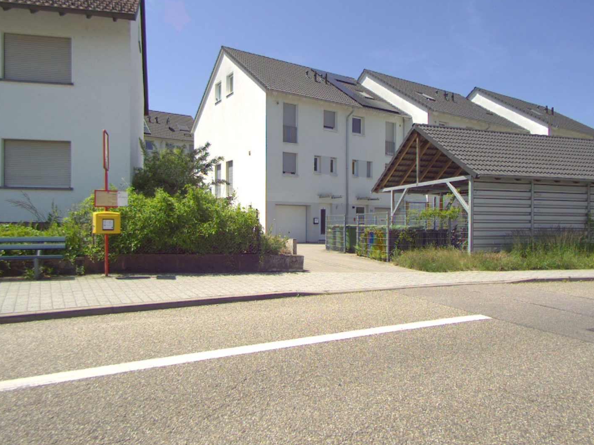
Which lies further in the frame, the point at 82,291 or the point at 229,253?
the point at 229,253

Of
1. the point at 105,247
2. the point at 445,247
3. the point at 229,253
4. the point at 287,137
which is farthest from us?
the point at 287,137

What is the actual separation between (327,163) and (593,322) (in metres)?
19.7

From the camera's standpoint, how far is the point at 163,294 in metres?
6.97

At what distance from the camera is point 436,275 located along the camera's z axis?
10.7m

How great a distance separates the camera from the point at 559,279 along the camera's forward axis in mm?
10794

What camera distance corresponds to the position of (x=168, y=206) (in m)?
9.20

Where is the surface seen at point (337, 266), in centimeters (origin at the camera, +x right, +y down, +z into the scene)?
(111, 117, 1150)

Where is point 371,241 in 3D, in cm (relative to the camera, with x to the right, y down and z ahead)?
(248, 60, 1406)

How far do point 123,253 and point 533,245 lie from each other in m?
12.1

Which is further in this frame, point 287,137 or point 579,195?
point 287,137

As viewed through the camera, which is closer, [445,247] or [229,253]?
[229,253]

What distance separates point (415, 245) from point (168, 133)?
39.9m

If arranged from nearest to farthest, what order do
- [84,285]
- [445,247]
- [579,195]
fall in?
[84,285], [445,247], [579,195]

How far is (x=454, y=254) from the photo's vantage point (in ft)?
41.0

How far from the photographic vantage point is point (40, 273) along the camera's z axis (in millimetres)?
8081

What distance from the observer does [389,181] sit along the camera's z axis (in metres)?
18.7

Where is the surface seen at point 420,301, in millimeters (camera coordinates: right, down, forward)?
(2245, 1390, 7658)

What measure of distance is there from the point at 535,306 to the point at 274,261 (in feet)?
17.7

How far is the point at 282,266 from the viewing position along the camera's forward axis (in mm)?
10076

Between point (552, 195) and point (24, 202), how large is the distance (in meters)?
16.5

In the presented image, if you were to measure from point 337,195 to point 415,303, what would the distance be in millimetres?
18520

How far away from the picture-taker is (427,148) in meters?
17.2
